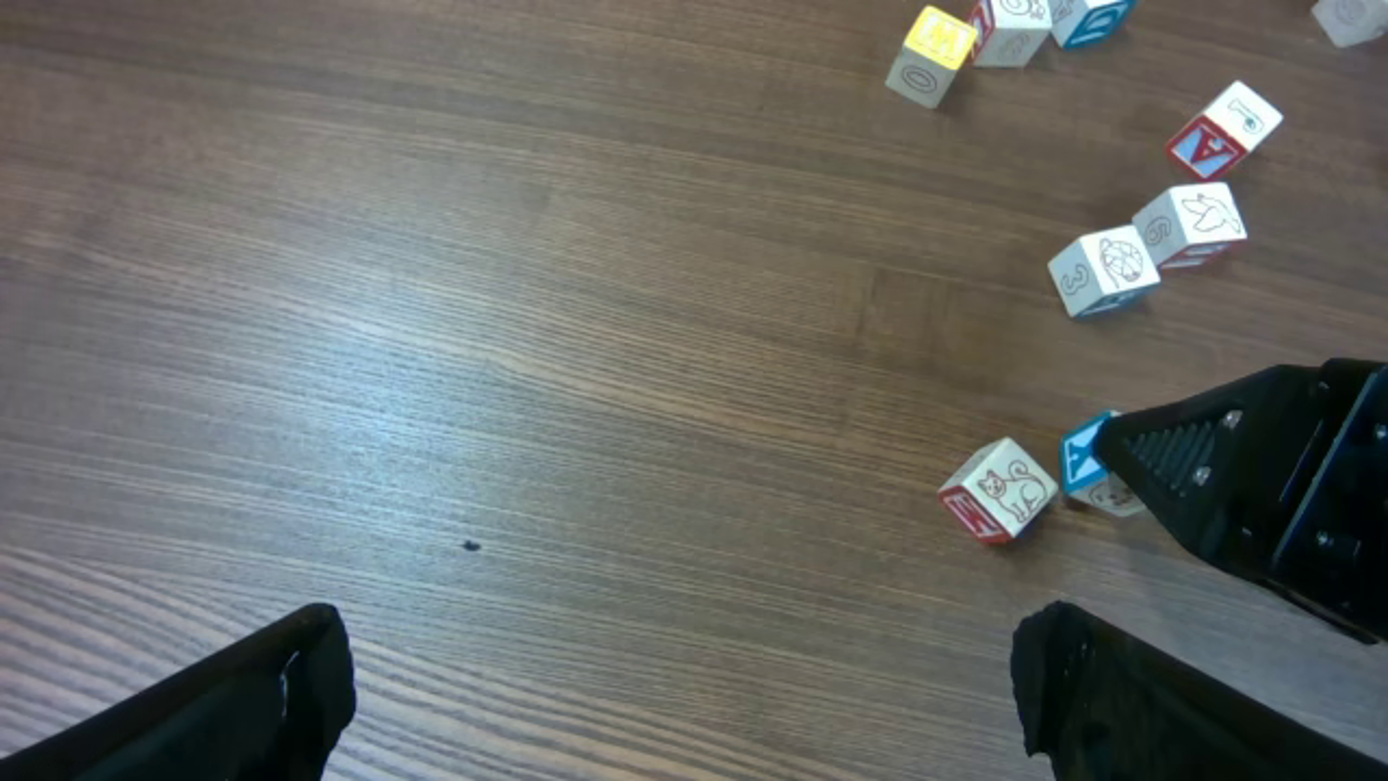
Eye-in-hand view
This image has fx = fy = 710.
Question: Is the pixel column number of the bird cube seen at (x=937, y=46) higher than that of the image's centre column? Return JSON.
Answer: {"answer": "yes"}

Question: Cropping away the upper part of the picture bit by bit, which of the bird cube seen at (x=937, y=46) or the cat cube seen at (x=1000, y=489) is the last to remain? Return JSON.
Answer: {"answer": "the cat cube"}

